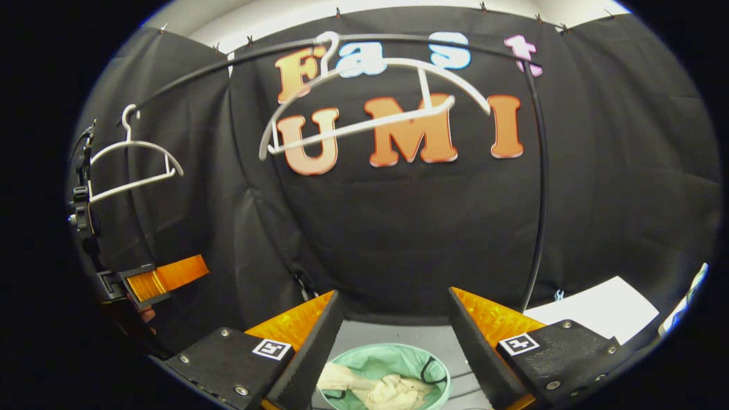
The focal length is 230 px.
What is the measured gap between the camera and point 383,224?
37.50 inches

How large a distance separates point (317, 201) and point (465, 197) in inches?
25.64

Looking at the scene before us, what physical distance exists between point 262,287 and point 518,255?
1287 mm

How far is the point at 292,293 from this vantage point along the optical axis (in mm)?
1087

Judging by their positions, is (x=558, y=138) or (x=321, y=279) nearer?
(x=558, y=138)

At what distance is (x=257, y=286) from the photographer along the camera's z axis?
3.110 ft

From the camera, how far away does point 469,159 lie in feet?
2.646

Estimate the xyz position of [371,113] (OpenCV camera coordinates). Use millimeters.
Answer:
(23, -430, 843)

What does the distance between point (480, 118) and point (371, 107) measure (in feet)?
1.519

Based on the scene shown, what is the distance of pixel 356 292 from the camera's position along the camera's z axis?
1.102 m

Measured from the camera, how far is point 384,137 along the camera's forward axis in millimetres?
859

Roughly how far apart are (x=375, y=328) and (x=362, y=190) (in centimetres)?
96.3

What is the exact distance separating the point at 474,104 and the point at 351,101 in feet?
1.729

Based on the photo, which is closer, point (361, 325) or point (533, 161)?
point (533, 161)

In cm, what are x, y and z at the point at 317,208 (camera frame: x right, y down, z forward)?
(-22.0, 2.1, 100.6)

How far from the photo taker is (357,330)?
114.2 cm

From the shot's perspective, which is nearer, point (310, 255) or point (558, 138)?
point (558, 138)

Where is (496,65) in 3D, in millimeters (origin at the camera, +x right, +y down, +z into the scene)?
(568, -706, 653)

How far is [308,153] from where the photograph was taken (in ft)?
3.106

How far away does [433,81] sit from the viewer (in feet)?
2.468

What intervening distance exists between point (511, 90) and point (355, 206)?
93.2cm
